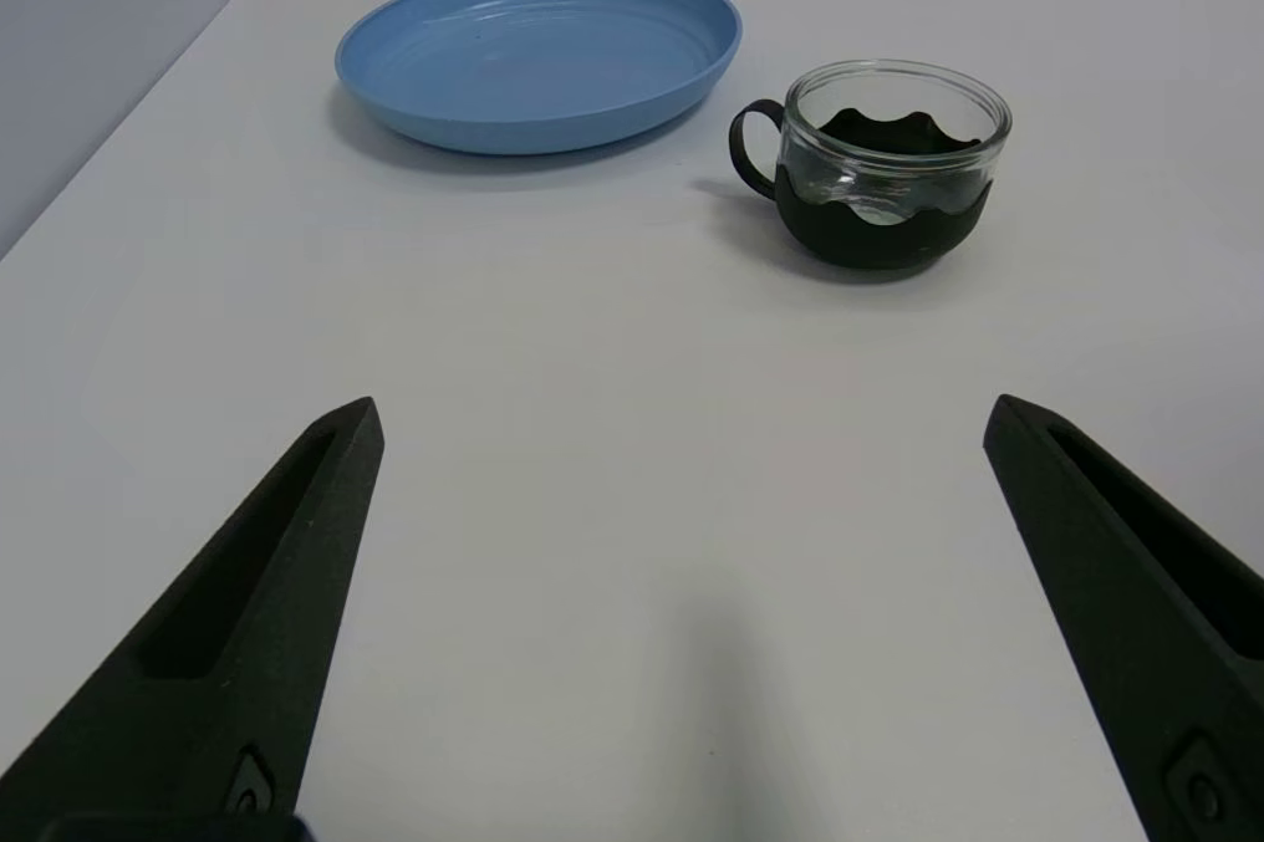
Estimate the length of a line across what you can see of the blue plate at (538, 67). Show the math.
True span ≈ 18.8 cm
Edge pixels: (339, 78), (720, 78)
Span in pixels = 720 − 339 = 381 px
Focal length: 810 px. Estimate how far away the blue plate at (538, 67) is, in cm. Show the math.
Distance from the camera = focal length × true span ÷ span in pixels = 810 × 18.8 ÷ 381 = 40.0 cm
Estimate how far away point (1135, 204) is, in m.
0.322
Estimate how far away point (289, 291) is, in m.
0.308
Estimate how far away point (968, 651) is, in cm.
19.2
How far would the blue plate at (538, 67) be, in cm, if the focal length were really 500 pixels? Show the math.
Distance from the camera = focal length × true span ÷ span in pixels = 500 × 18.8 ÷ 381 = 24.7 cm
